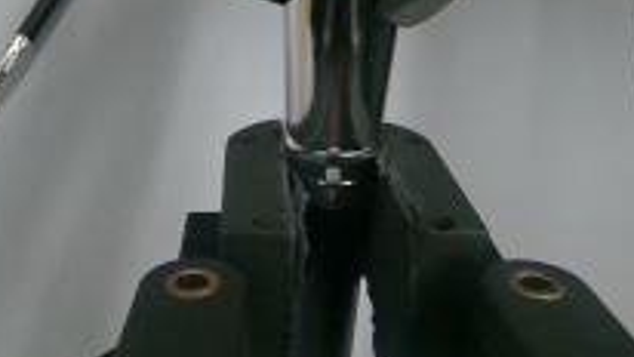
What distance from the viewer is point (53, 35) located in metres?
0.204

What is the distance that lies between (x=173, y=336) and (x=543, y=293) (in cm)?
3.9

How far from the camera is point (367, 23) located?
0.083 m

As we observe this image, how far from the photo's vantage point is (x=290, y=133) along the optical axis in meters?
0.094

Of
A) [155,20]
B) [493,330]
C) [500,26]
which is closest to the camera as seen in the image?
[493,330]

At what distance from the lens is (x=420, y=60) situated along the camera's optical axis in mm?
224

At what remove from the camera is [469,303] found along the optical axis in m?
0.078

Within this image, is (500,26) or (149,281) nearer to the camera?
(149,281)

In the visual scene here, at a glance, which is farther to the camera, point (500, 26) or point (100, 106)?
point (500, 26)

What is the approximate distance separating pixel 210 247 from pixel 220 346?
23mm

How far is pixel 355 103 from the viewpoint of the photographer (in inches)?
3.50

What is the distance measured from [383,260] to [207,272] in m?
0.026

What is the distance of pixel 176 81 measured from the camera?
206 millimetres

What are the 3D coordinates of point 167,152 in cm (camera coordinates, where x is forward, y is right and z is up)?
(19.7, -4.5, 0.8)

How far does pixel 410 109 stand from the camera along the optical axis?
217 millimetres

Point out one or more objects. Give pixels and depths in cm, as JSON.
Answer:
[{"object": "thin black spoolie brush", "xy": [44, 10], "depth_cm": 20.3}]

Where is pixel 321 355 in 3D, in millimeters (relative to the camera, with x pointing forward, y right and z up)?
(107, 0, -28)

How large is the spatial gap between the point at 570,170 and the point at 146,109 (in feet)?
0.442
